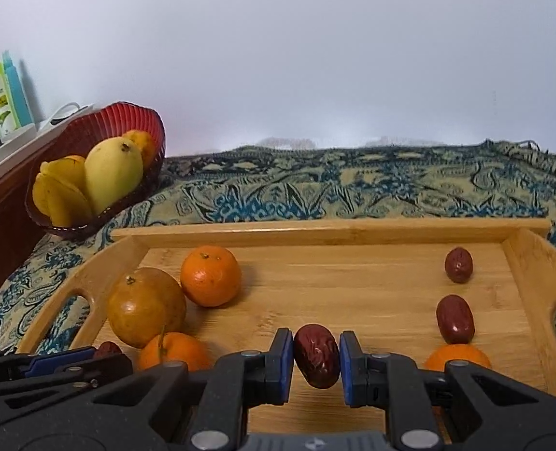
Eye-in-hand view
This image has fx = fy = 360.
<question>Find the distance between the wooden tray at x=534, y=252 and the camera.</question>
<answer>7.9 inches</answer>
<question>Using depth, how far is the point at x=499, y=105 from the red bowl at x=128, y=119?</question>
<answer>21.9 inches</answer>
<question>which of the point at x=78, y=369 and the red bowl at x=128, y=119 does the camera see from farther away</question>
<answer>the red bowl at x=128, y=119</answer>
